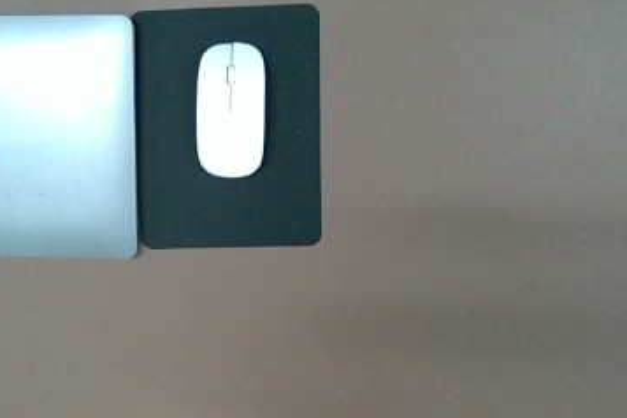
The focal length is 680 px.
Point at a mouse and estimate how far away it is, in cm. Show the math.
Pixel: (232, 69)
Edge pixels: (230, 43), (230, 178)
Span in pixels = 178 - 43 = 135 px
True span: about 11.4 cm
Depth = focal length * true span / span in pixels = 680 * 11.4 / 135 = 57.4 cm
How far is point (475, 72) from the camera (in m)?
0.580
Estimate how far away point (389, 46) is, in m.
0.580
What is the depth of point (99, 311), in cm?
64.0
